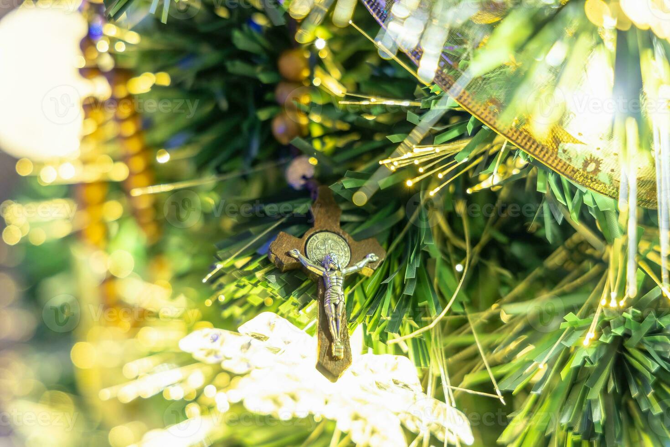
**What's the spatial distance between the wooden crucifix at pixel (328, 275) and the round medallion on cross at pixel (327, 247)? Report lengths in centimeters. Just the number.**
0.9

**How far from the spot at (109, 140) is the figure of jesus christ at pixel (333, 290)? Report lengths in centimeters. Just the number.**
7.6

**Depth to the figure of jesus christ at pixel (333, 290), please. Report lengths in centimeters. Just the number.**
16.7

**Say the depth of the wooden crucifix at pixel (328, 275). Report lengths in centimeters. Just the number.**
17.0

**How far does the round medallion on cross at pixel (327, 247) lie from the point of view of this shot? Report lengths in centimeters. Just the number.**
17.6

